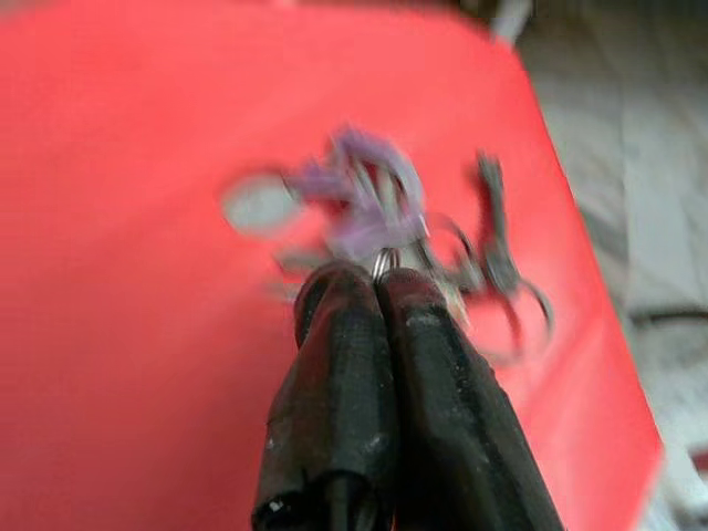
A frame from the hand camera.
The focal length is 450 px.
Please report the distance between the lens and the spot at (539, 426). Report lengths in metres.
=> 0.129 m
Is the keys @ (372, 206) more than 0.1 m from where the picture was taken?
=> yes
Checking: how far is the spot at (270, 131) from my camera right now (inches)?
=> 6.3 in
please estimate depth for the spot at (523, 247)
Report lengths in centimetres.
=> 15.3 cm
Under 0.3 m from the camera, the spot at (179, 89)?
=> yes
